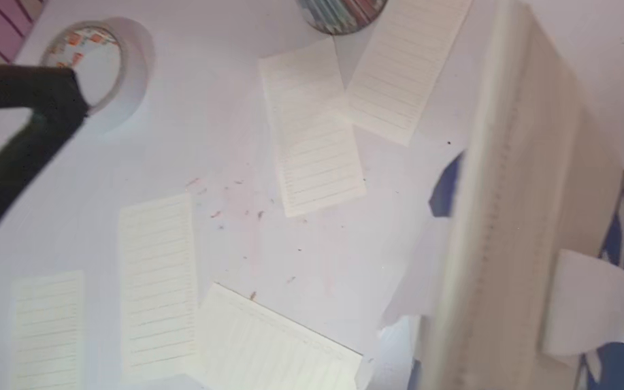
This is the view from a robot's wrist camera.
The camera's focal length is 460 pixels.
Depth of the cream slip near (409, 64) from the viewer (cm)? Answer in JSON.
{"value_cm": 39.6}
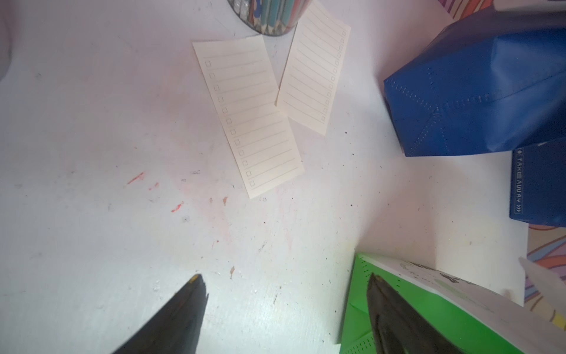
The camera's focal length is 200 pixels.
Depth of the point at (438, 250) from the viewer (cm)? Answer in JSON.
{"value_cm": 34.3}
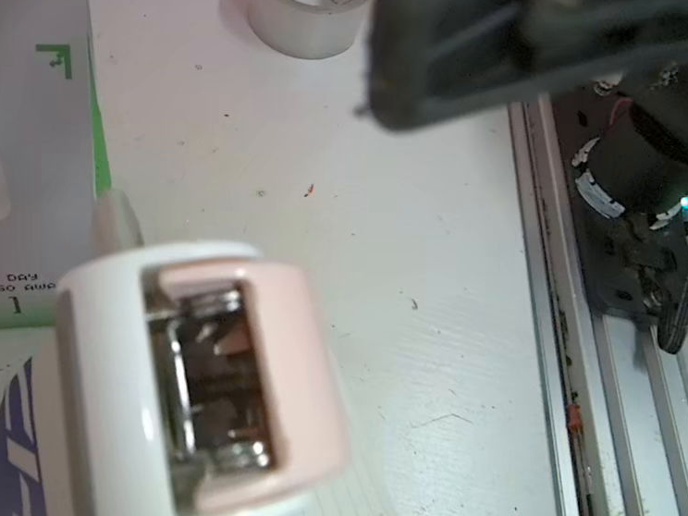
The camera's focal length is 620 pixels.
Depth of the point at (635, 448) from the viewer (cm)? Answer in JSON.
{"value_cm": 43.7}
